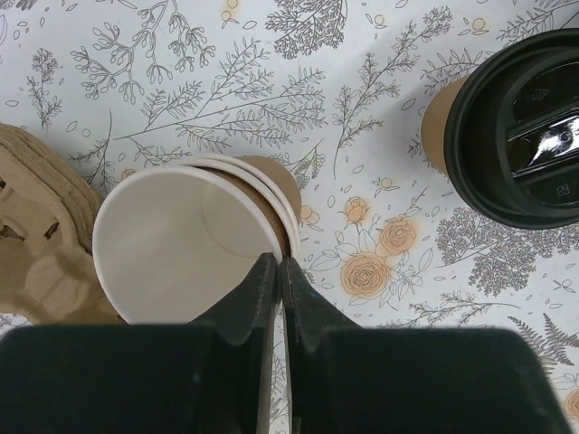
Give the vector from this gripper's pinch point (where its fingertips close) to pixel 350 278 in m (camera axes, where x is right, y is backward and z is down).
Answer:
(0.056, -0.137, 0.029)

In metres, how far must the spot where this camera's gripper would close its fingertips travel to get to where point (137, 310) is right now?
0.08

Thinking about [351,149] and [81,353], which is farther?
[351,149]

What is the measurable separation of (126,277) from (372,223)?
17.7 centimetres

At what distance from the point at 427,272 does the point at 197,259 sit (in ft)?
0.59

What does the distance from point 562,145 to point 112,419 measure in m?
0.19

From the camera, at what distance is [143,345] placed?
33 mm

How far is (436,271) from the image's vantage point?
0.28 m

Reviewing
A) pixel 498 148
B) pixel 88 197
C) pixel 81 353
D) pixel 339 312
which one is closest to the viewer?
pixel 81 353

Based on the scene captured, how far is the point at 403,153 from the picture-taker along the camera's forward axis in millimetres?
255

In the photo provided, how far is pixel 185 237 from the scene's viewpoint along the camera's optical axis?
221mm

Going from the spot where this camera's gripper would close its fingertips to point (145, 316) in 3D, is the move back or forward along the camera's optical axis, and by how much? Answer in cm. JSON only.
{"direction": "forward", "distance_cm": 2.6}

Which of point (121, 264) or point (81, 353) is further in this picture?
point (121, 264)

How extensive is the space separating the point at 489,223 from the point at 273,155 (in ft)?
0.56

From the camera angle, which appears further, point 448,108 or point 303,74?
point 303,74

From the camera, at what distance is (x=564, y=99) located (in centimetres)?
14.4

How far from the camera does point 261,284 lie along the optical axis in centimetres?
10.7

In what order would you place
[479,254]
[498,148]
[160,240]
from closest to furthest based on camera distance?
[498,148], [160,240], [479,254]

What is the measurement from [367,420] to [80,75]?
0.29 m

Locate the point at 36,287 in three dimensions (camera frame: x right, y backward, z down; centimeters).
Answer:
(-15.5, -22.1, 4.3)

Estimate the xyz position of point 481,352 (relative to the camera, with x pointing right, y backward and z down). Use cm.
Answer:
(1.8, -3.2, 1.2)

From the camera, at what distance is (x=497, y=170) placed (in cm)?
14.8

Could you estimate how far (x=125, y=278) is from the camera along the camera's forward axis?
0.580ft

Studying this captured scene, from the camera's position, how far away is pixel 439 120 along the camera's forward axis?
0.20 meters

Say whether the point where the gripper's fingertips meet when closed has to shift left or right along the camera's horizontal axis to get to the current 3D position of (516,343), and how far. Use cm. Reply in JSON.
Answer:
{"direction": "right", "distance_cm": 2.4}

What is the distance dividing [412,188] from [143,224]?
18.8 cm

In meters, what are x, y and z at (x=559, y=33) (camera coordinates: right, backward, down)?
(0.116, -0.147, -0.078)
